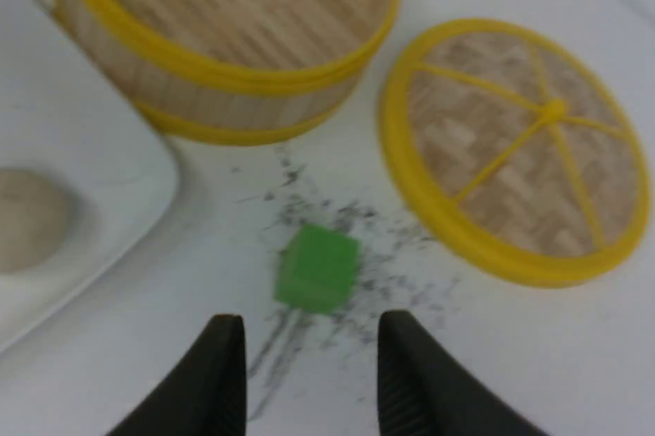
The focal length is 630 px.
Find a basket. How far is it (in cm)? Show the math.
Pixel: (232, 32)
Endpoints: (75, 39), (383, 39)
Apparent size = 383 - 75 = 308 px
True size ~ 18.6 cm
Depth = focal length * true size / apparent size = 630 * 18.6 / 308 = 38.0 cm
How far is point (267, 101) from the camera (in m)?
0.371
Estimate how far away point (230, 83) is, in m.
0.354
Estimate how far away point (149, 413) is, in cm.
8.2
